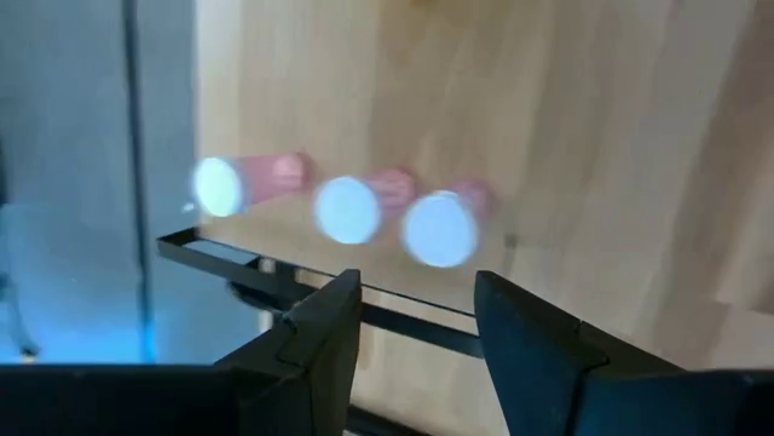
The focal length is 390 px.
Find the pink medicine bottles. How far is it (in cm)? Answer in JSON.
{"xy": [347, 208], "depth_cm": 14.9}
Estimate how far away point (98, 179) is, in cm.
171.7
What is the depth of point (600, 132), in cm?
29.6
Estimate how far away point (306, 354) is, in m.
0.061
